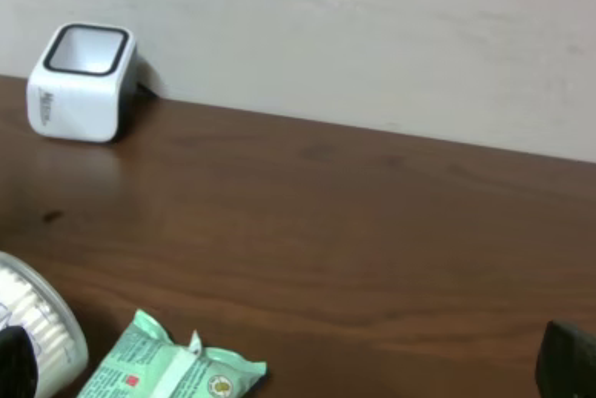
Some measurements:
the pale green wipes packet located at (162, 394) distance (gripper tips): 6.4 inches
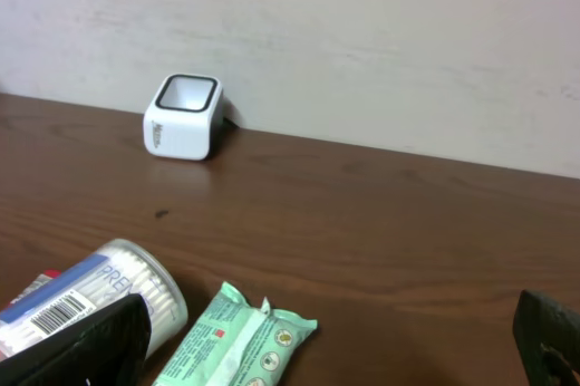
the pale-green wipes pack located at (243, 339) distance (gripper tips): 6.5 inches
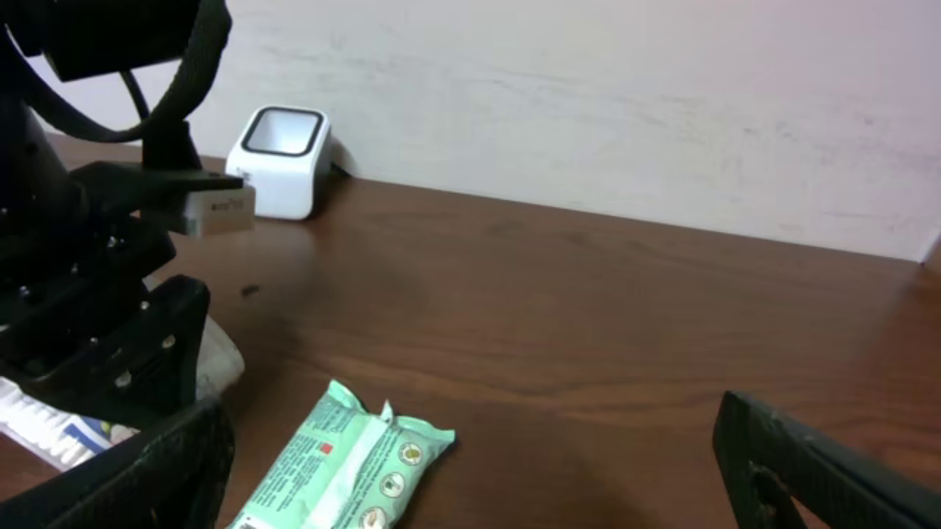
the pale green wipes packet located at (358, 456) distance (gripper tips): 6.5 inches
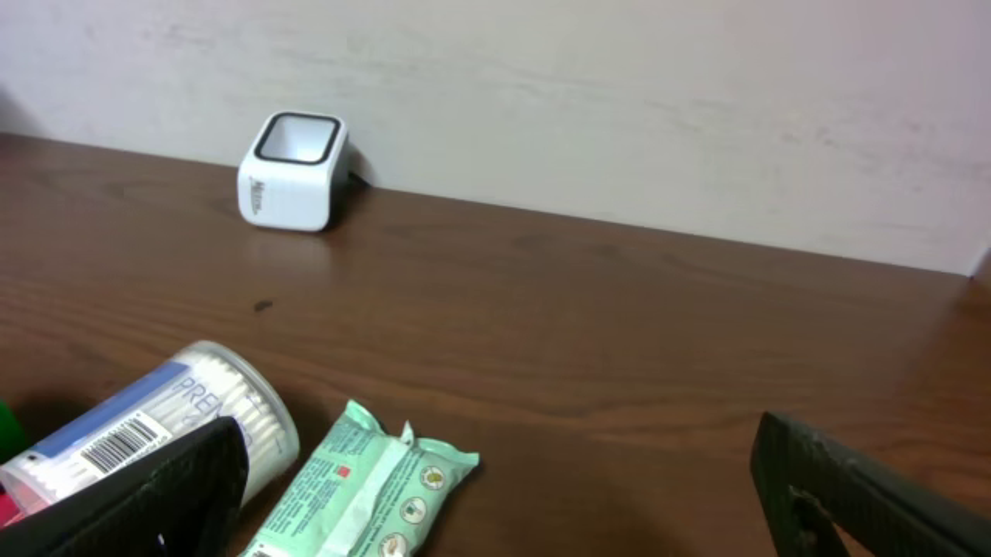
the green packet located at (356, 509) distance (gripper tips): 6.5 inches
